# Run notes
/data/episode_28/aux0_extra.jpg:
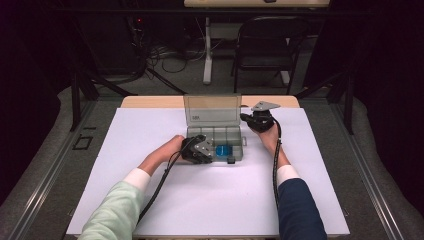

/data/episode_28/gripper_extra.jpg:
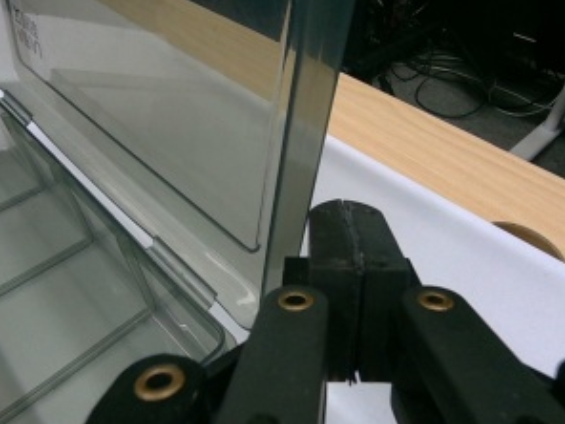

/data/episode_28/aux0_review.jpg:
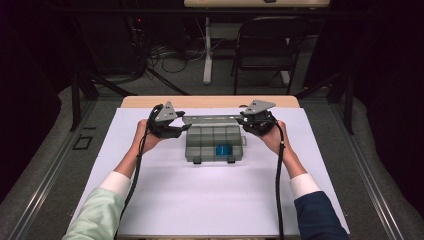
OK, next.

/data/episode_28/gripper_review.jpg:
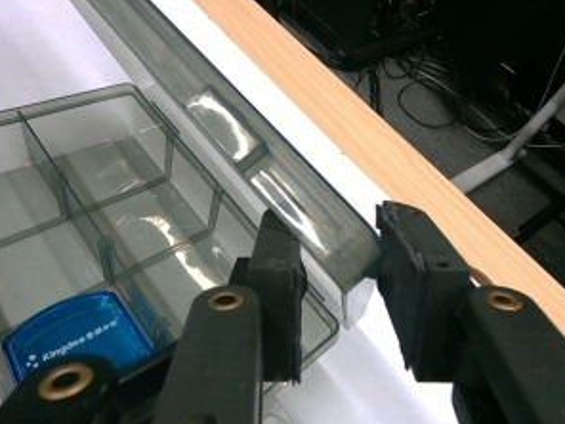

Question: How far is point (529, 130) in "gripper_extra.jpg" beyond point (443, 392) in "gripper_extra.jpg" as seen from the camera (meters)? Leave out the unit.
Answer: 1.321

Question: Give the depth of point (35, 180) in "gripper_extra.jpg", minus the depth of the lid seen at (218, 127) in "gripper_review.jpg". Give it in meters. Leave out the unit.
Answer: 0.098

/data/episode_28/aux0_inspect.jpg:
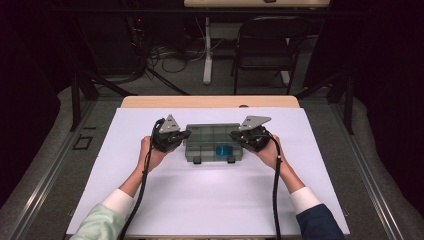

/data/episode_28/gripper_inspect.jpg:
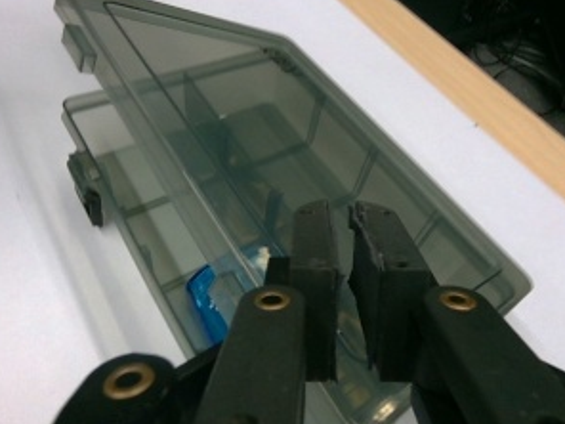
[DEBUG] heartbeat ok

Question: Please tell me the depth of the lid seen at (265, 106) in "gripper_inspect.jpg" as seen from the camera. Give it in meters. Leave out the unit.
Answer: 0.275

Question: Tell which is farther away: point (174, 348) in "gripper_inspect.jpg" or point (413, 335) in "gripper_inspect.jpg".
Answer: point (174, 348) in "gripper_inspect.jpg"

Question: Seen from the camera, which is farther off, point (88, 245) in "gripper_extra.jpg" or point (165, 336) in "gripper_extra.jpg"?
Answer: point (88, 245) in "gripper_extra.jpg"

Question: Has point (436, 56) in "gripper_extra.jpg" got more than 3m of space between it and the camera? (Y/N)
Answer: N

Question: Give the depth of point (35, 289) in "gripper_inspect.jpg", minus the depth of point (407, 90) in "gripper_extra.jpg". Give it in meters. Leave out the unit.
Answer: -1.358

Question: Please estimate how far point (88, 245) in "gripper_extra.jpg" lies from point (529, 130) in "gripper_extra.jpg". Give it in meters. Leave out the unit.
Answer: 1.544

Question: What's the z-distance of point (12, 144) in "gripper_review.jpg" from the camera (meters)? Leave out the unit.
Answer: 0.238

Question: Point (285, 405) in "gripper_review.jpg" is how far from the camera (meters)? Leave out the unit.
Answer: 0.207

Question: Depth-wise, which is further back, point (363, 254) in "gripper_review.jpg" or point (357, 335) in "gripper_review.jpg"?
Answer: point (357, 335) in "gripper_review.jpg"

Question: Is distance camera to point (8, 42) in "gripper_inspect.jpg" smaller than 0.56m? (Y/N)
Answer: Y

